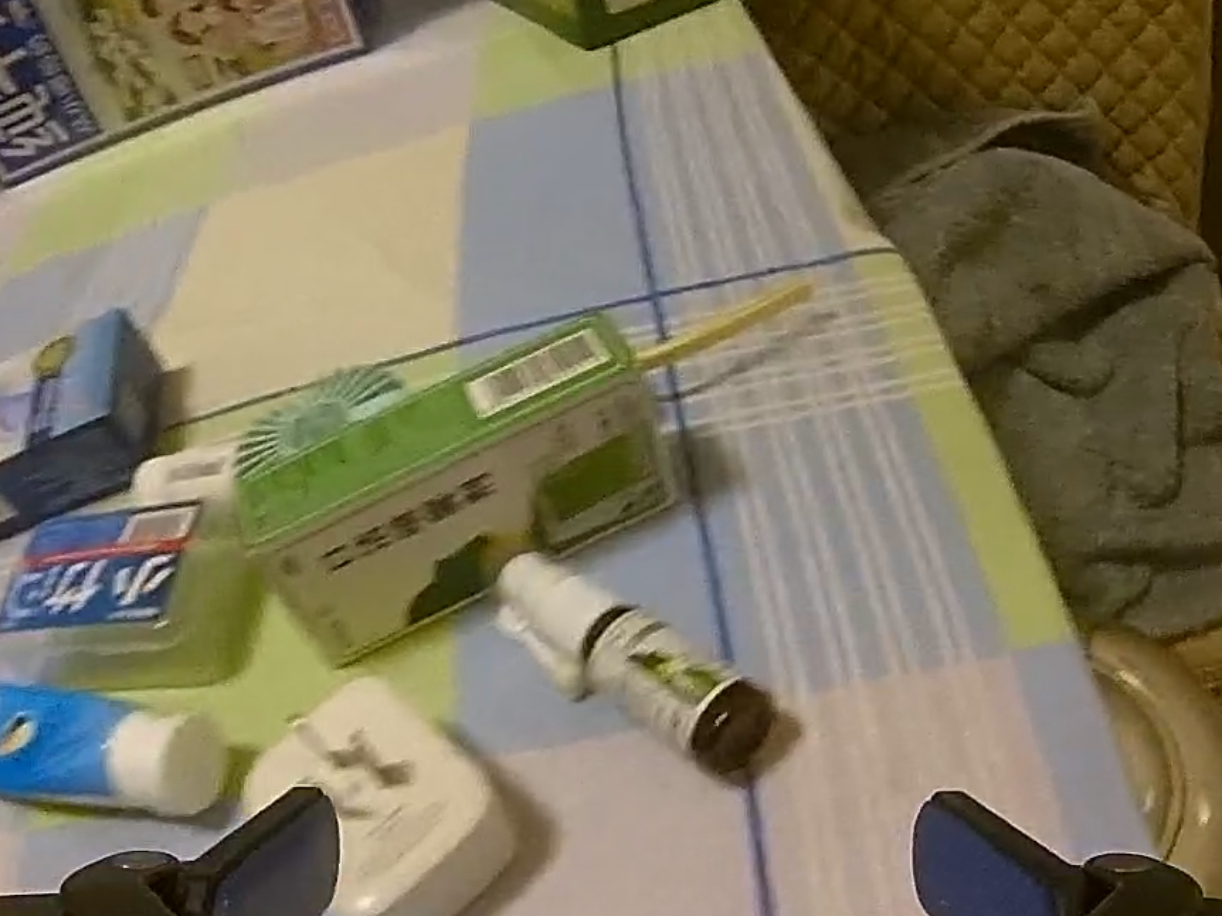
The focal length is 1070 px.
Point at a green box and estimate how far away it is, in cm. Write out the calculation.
Position in the image: (465, 492)
Edge pixels: (263, 570), (657, 412)
Size in pixels = √((657 - 263)² + (570 - 412)²) = 424 px
Physical size ≈ 11.6 cm
Depth = focal length × physical size / size in pixels = 1070 × 11.6 / 424 = 29.3 cm
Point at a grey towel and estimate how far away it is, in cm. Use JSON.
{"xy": [1126, 377], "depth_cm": 64.9}
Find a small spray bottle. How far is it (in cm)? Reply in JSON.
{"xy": [637, 669], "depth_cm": 26.0}
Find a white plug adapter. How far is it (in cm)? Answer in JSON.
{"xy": [401, 825], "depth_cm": 23.9}
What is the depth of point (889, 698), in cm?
26.6
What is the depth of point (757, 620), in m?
0.29
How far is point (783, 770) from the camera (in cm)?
26.0
